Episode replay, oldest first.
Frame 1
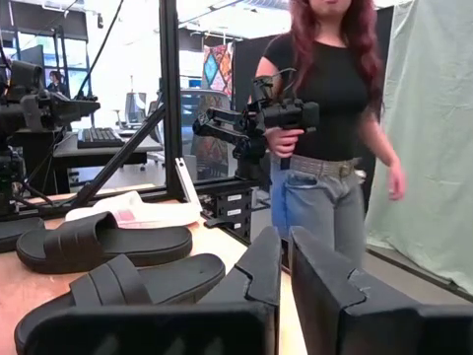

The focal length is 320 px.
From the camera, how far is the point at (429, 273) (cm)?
210 cm
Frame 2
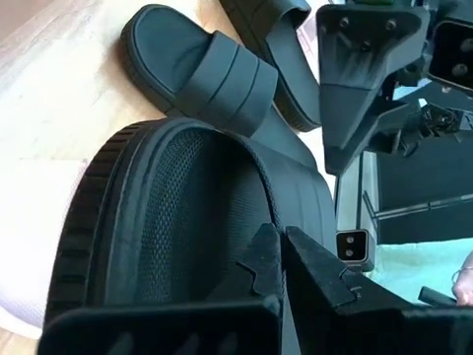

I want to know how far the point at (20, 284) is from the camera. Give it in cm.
17 cm
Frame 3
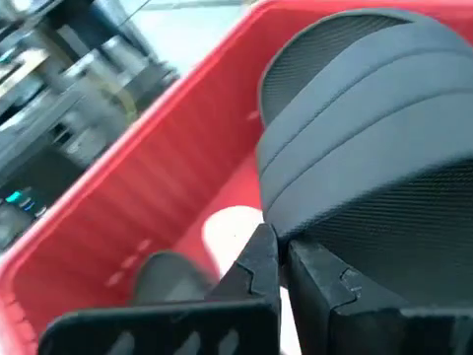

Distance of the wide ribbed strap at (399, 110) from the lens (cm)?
9 cm
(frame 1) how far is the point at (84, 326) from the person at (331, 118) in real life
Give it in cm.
101 cm
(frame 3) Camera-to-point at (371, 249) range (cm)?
13 cm
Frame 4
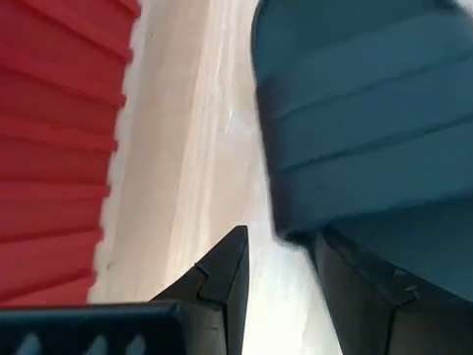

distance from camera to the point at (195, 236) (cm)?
20 cm
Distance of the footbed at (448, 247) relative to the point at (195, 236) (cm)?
13 cm
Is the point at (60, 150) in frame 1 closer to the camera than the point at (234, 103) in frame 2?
nope
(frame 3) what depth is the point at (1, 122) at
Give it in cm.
337 cm
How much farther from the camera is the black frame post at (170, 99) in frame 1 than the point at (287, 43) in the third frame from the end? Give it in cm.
35 cm
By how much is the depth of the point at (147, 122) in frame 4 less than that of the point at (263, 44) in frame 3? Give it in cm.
30 cm
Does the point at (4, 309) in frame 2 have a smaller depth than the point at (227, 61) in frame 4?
yep
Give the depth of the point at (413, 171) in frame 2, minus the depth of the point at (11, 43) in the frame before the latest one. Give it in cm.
41 cm
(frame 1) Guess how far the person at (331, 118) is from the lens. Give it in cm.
98 cm
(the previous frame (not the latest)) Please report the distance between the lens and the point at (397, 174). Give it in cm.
8 cm
